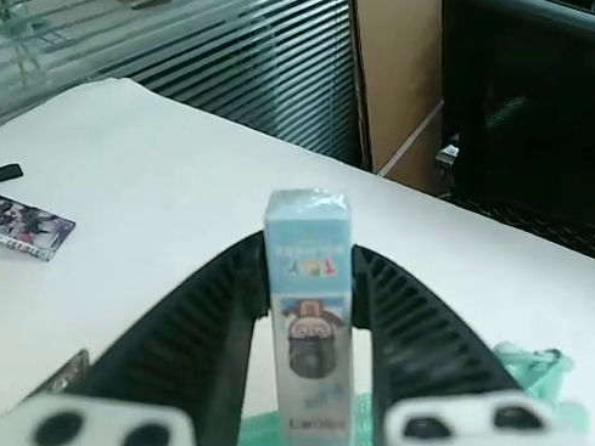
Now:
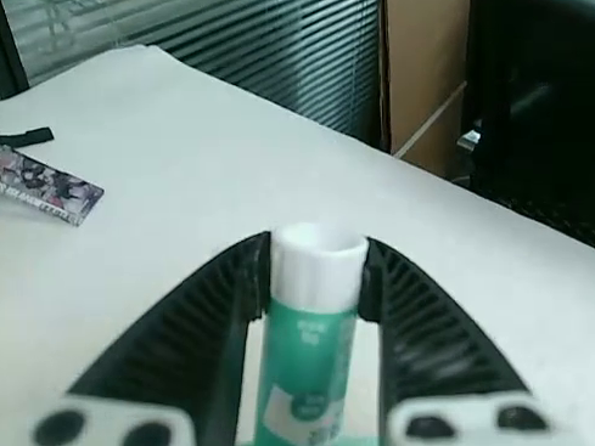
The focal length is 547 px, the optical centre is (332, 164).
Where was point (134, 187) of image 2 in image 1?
[107, 219]
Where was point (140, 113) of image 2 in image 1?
[113, 145]
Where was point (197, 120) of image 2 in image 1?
[171, 149]
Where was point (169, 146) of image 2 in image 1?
[143, 176]
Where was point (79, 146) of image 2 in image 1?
[48, 180]
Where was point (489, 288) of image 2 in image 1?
[475, 298]
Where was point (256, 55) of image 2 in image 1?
[231, 84]
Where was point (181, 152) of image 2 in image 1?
[156, 181]
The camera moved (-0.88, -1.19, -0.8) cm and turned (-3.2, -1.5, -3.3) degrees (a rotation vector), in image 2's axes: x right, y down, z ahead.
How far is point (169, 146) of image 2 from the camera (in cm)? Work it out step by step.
Match in image 1: (143, 176)
Lens distortion: small
With the camera's turn undone = (143, 176) rotated by (3.2, 1.5, 3.3) degrees = (159, 135)
Parallax in y = 135 − 146 = -11 px
Pixels from centre = 135 − 164 = -29 px
Depth = (focal length × move down − pixels from centre × move ahead) ÷ parallax = (547 × (-1.19) − (-29) × (-0.8)) ÷ (-11) = (-650.93 − 23.2) ÷ (-11) = -674.13 ÷ (-11) = 61.3 cm
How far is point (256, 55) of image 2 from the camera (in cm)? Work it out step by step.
Match in image 1: (231, 84)
Lens distortion: small
With the camera's turn undone = (231, 84) rotated by (3.2, 1.5, 3.3) degrees = (250, 48)
Parallax in y = 48 − 55 = -7 px, too small to triangulate
Depth by eye ≈ 111.4 cm
